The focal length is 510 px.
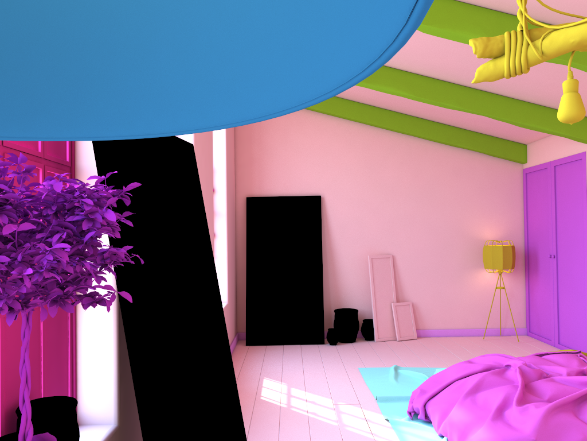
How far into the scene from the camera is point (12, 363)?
192 cm

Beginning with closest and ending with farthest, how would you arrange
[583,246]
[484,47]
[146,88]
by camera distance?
1. [146,88]
2. [484,47]
3. [583,246]

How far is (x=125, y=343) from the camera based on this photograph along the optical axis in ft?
8.36

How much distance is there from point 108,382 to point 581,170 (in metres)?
6.15

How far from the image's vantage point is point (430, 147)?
7914 millimetres

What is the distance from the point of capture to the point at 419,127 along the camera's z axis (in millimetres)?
7779

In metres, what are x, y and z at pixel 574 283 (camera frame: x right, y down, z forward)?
(3.63, 0.74, 6.56)

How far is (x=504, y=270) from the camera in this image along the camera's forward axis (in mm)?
7885

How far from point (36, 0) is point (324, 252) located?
7.47 m

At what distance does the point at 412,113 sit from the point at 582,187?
2.55 meters

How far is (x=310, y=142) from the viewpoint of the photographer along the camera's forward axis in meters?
7.90

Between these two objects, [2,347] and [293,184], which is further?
[293,184]

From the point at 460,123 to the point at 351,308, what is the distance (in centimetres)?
321

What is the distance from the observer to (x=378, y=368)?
19.9 ft

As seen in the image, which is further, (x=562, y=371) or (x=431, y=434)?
(x=562, y=371)

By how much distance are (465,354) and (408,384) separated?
5.54ft

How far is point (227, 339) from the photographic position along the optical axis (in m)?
3.24

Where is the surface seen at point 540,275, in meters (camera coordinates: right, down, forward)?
(3.62, 0.72, 7.45)

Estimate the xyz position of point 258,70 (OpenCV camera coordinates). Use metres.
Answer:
(-0.03, -0.12, 0.40)

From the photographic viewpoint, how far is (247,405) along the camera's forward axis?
15.7ft

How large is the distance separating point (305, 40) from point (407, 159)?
25.6ft

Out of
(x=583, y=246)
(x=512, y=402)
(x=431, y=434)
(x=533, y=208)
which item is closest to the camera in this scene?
(x=512, y=402)

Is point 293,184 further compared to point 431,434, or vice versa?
point 293,184
